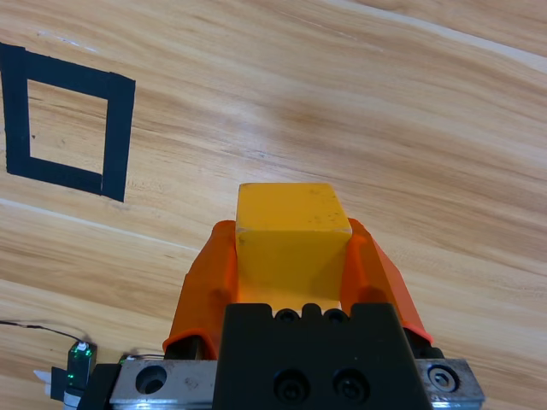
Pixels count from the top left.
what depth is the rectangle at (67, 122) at 26.4 cm
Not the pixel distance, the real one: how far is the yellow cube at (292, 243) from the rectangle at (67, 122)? 23.6 cm
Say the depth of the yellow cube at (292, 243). 12.3 cm
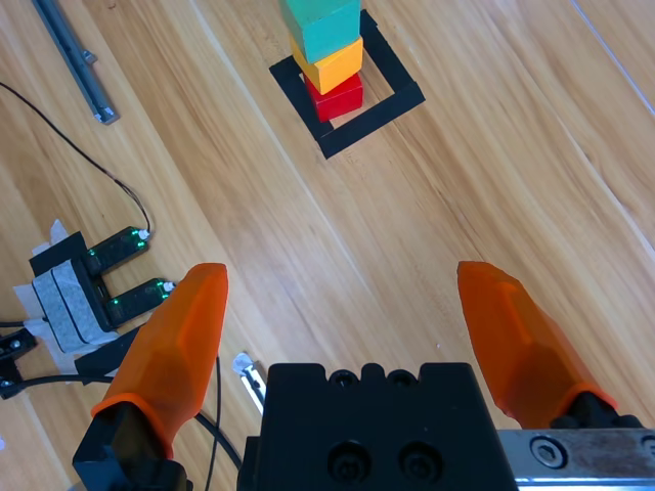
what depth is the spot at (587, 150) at 33.9 cm
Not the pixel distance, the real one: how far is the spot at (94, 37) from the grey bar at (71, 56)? 3.3 cm
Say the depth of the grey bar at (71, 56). 36.4 cm
